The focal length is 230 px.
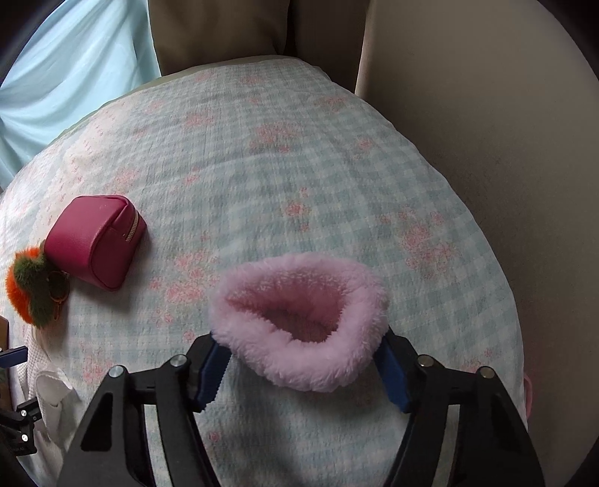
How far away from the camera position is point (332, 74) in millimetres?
482

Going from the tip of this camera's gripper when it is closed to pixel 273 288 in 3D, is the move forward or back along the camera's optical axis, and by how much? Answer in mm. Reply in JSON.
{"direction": "back", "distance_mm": 40}

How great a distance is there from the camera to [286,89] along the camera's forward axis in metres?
0.262

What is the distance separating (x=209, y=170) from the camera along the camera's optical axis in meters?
0.182

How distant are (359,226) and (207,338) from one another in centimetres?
11.7

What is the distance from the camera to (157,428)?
0.291 ft

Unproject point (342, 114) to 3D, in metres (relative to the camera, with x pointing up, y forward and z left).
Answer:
(0.162, 0.223, -0.048)

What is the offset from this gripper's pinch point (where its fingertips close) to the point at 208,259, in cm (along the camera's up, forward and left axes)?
(3.4, 1.3, 6.1)

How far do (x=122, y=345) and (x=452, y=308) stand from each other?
222 millimetres

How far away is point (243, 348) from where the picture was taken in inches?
3.12

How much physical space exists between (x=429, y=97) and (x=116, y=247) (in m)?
0.491

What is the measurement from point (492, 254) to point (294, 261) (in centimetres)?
15.0

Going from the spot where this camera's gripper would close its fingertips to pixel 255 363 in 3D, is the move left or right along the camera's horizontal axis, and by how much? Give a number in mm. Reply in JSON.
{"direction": "left", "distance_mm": 18}

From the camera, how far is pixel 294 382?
0.073m

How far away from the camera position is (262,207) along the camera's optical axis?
0.529 ft

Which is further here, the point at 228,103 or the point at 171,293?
the point at 228,103

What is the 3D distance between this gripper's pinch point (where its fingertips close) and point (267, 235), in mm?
59

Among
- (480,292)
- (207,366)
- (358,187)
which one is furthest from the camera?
(358,187)

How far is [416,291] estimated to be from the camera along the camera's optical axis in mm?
131

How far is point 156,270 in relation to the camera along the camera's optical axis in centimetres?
13.8

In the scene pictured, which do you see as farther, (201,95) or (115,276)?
(201,95)

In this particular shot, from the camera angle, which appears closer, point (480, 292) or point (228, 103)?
point (480, 292)

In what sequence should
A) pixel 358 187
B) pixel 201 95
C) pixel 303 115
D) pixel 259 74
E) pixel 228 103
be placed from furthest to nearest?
pixel 259 74, pixel 201 95, pixel 228 103, pixel 303 115, pixel 358 187

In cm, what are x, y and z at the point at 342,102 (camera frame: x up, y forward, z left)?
(19.6, 24.0, -5.3)

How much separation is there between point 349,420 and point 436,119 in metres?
0.447

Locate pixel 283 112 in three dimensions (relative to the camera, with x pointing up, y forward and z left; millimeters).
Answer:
(165, 227, 19)

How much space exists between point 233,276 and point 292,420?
0.269 feet
